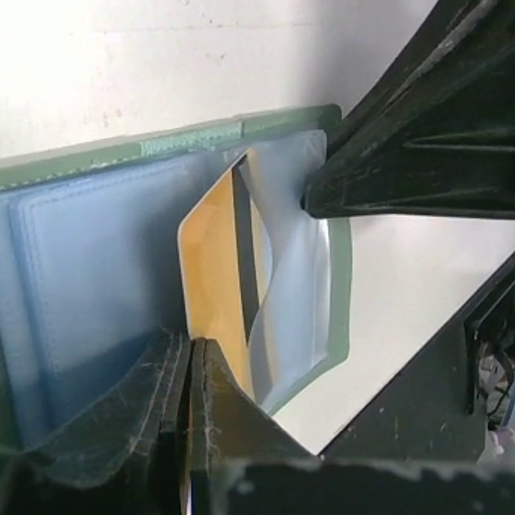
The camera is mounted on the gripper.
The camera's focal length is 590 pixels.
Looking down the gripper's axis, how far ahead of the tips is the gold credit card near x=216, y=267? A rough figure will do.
2cm
